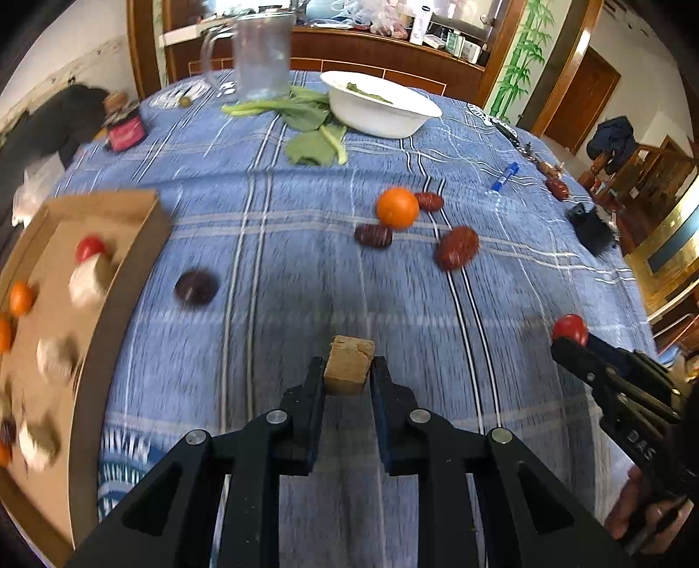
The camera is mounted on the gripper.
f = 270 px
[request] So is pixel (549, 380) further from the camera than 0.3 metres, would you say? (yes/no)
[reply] no
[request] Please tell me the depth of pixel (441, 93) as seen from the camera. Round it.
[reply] about 0.65 metres
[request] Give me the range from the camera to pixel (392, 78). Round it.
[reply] about 0.63 metres
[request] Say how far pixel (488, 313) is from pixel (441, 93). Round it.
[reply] about 0.84 metres
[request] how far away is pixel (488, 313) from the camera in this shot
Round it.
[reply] about 0.18 metres
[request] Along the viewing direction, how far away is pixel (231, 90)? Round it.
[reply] about 0.27 metres
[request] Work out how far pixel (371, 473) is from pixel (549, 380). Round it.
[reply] about 0.15 metres
